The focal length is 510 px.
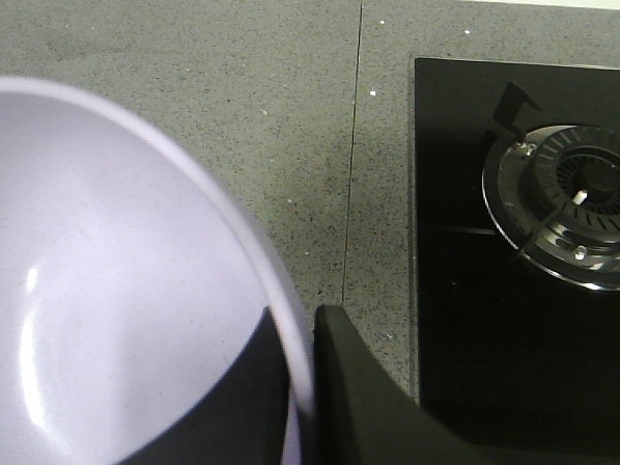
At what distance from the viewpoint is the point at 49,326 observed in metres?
0.163

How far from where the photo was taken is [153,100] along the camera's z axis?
530mm

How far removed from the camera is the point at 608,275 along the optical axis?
0.420 metres

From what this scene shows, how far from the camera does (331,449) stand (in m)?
0.083

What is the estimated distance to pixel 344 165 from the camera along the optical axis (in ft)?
1.601

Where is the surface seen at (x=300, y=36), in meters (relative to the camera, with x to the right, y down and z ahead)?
(-0.011, -0.221, 0.575)

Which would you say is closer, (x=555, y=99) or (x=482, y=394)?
(x=482, y=394)

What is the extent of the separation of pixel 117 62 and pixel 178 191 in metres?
0.485

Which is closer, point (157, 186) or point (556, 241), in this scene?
point (157, 186)

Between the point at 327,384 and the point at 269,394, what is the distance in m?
0.013

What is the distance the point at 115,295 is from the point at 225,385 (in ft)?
0.291

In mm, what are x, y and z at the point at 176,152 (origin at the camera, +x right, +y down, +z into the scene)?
(-28, -17, 108)

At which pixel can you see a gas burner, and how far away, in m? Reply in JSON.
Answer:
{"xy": [581, 204], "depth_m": 0.431}

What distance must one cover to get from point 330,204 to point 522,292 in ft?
0.573

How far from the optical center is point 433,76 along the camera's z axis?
537 millimetres

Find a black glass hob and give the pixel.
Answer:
(524, 252)

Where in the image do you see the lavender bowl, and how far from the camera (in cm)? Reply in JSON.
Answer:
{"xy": [100, 295], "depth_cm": 16.0}

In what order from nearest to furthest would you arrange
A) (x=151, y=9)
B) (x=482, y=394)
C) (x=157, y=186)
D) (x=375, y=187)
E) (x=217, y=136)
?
1. (x=157, y=186)
2. (x=482, y=394)
3. (x=375, y=187)
4. (x=217, y=136)
5. (x=151, y=9)

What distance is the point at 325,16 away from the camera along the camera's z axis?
0.593 metres

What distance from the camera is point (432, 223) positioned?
451 millimetres
